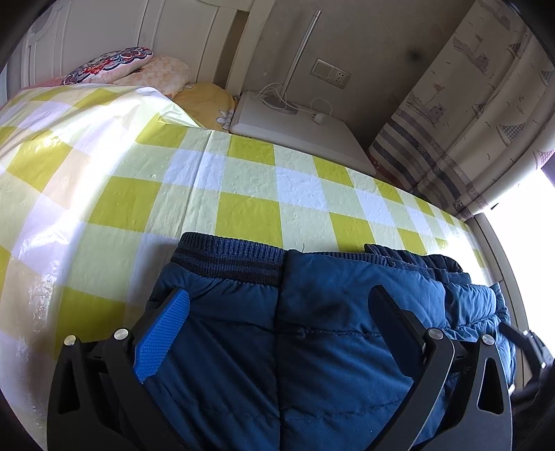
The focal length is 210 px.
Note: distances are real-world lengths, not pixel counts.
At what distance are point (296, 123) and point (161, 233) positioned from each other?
2.375 ft

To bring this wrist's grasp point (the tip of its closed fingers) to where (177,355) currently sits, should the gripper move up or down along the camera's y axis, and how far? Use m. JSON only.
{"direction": "down", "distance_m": 0.031}

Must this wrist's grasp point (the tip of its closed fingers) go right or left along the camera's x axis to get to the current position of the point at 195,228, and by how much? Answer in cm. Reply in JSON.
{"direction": "left", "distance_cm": 6.6}

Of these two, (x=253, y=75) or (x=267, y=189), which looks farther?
(x=253, y=75)

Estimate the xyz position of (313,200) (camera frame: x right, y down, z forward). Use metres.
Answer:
(0.038, -0.033, 0.233)

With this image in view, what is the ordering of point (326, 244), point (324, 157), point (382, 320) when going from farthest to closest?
1. point (324, 157)
2. point (326, 244)
3. point (382, 320)

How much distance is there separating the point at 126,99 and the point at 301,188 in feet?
0.783

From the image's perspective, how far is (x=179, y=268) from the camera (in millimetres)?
118

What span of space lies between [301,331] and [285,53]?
102.0 centimetres

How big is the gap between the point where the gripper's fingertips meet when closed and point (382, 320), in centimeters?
6.6

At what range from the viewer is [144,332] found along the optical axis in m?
0.064

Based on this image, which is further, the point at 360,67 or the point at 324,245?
the point at 360,67

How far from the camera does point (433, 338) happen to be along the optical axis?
0.057m

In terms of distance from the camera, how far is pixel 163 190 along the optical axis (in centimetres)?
17.0

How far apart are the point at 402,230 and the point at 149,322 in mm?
311

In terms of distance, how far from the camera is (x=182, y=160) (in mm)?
201

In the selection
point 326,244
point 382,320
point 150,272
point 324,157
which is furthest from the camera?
point 324,157

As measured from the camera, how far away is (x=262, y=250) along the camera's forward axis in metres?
0.139

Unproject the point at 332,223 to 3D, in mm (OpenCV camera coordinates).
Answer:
(57, -7, 223)

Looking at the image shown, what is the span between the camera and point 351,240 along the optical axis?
0.717 ft

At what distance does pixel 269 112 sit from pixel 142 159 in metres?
0.665

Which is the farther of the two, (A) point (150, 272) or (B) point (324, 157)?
(B) point (324, 157)

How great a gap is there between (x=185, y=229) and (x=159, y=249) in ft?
0.090

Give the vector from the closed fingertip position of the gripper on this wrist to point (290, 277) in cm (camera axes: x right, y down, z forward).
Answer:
(0.8, -0.5, 0.2)

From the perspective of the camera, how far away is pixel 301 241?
192mm

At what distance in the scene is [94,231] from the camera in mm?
124

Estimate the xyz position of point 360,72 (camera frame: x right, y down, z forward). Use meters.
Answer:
(0.386, -0.746, 0.754)
